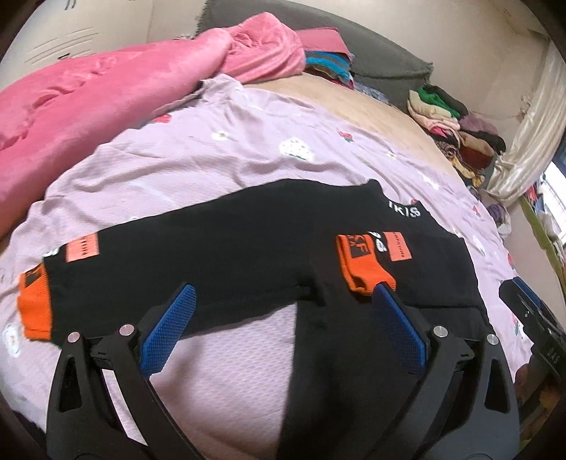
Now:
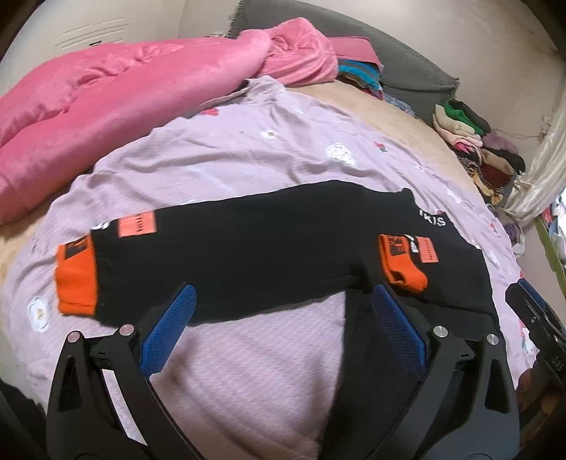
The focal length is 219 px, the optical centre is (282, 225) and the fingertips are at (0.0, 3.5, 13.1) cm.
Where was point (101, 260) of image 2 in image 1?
[53, 287]
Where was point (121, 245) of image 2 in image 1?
[70, 269]
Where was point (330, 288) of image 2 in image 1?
[276, 303]
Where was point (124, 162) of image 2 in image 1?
[73, 184]
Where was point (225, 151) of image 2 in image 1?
[167, 160]
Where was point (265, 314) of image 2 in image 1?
[203, 335]
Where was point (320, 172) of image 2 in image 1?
[270, 172]
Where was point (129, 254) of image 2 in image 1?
[77, 279]
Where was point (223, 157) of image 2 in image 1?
[165, 167]
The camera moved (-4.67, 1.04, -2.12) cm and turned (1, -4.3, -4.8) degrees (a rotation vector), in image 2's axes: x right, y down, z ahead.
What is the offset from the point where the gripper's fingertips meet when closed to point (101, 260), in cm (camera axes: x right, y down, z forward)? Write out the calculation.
Match in image 1: (53, 287)
Lens distortion: too large to triangulate
Estimated depth ≈ 15.1 cm
Right of the camera ≈ -17.1 cm
Down from the camera ≈ 3.3 cm
Offset = (right, down, depth) − fingertips = (-17.1, 3.3, 15.1) − (0.0, 3.5, 13.1) = (-17.1, -0.2, 2.0) cm
Between the fingers? no
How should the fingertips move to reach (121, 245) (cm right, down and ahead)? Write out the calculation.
Match in image 1: (70, 269)
Lens distortion: too large to triangulate
Estimated depth ≈ 17.0 cm
Right of the camera ≈ -15.7 cm
Down from the camera ≈ 1.9 cm
Offset = (right, down, depth) − fingertips = (-15.7, 1.9, 17.0) − (0.0, 3.5, 13.1) = (-15.7, -1.6, 3.9) cm
Between the fingers? no
